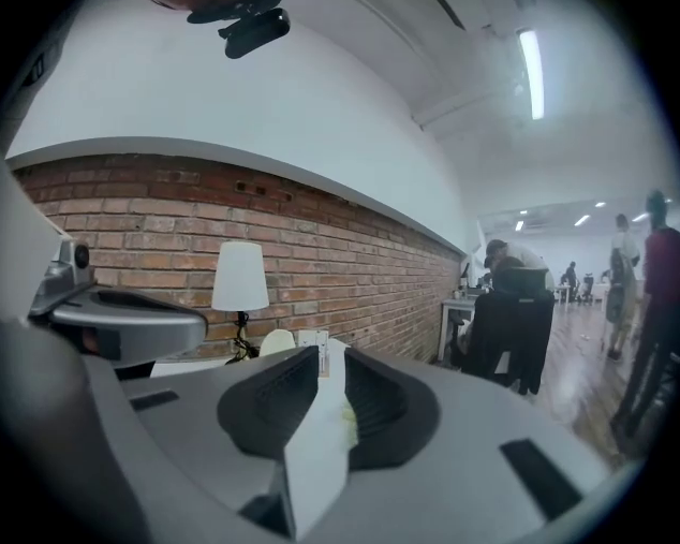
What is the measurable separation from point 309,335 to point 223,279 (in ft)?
0.925

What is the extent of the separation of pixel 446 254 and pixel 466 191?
1.540 metres

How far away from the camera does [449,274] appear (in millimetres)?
1966

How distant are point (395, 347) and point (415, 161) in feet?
4.848

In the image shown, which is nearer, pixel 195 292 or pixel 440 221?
pixel 195 292

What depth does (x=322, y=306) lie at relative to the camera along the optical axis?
70.5cm

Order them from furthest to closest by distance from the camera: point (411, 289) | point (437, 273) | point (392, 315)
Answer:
1. point (437, 273)
2. point (411, 289)
3. point (392, 315)

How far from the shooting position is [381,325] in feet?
3.201

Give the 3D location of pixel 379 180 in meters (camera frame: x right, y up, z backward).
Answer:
(0.209, 0.479, -0.777)

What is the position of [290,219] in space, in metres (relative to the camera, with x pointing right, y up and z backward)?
(-0.199, 0.212, -0.615)

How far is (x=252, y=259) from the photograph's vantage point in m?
0.382

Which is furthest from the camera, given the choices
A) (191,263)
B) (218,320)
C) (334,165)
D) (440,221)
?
(440,221)

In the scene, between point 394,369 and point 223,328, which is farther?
point 223,328

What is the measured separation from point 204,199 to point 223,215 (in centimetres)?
8.9

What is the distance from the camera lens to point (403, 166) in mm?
977

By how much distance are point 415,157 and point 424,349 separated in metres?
1.780

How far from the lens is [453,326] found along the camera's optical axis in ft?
3.630

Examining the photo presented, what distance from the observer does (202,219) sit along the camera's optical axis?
414mm

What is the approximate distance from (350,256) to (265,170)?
53.7cm

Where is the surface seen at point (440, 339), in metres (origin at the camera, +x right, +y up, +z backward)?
(1.234, -0.827, -1.738)

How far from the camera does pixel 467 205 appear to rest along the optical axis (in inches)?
92.31

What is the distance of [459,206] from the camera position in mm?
2097

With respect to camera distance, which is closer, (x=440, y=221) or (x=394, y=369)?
(x=394, y=369)
